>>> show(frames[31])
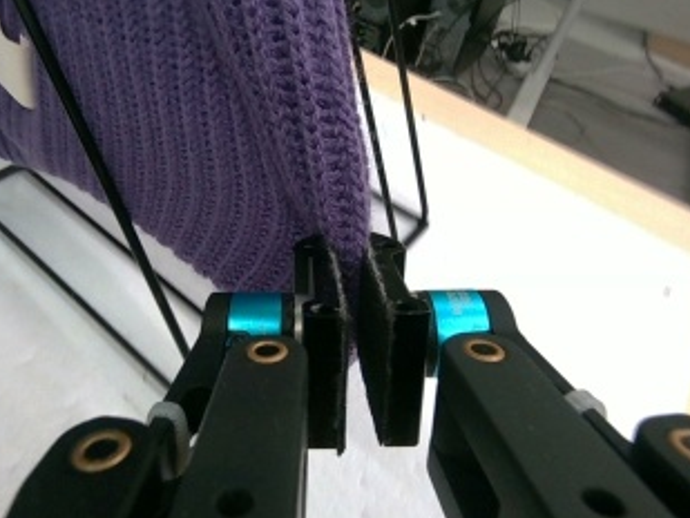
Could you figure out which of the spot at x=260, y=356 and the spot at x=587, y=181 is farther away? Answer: spot at x=587, y=181
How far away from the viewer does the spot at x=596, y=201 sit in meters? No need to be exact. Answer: 0.33
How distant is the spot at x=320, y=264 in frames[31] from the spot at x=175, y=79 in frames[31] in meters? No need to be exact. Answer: 0.05
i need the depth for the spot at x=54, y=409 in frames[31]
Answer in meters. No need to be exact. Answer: 0.18
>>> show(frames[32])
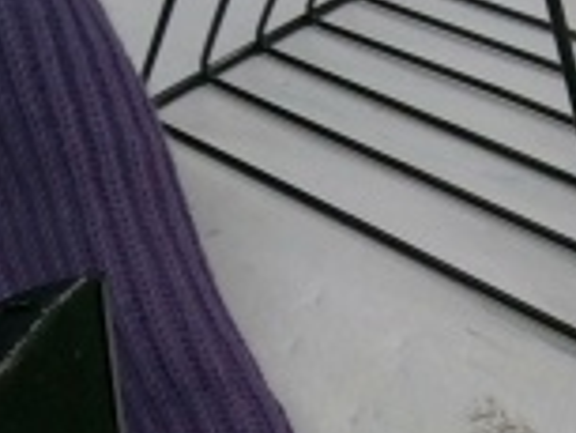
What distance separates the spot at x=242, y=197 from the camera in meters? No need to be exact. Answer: 0.27
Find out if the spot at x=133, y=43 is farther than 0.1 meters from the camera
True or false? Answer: true
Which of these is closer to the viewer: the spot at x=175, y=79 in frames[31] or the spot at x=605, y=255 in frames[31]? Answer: spot at x=175, y=79 in frames[31]
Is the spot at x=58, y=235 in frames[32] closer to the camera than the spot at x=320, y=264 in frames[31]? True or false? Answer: false
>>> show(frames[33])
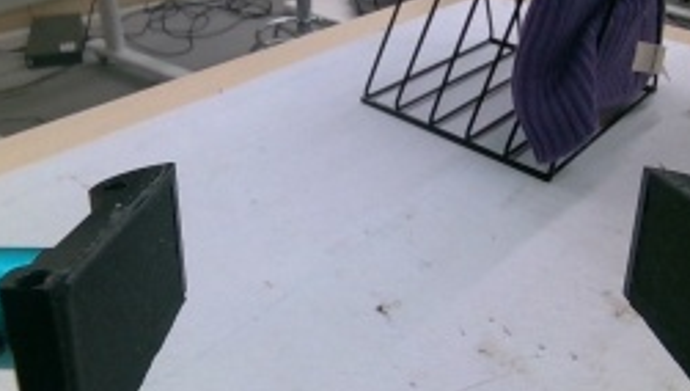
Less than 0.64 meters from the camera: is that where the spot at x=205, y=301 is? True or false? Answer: true
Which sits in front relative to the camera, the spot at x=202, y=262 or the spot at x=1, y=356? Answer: spot at x=1, y=356
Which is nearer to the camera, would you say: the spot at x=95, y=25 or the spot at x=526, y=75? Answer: spot at x=526, y=75
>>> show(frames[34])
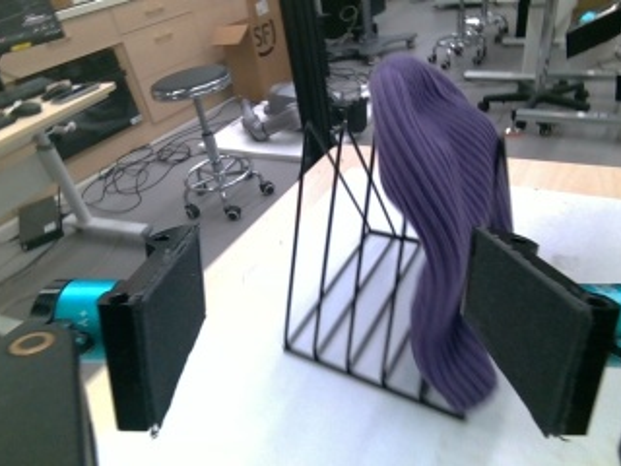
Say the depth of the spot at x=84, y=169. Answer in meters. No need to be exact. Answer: 2.39
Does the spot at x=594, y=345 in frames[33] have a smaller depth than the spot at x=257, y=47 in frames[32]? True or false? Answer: true
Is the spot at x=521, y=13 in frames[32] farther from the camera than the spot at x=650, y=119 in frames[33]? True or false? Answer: false
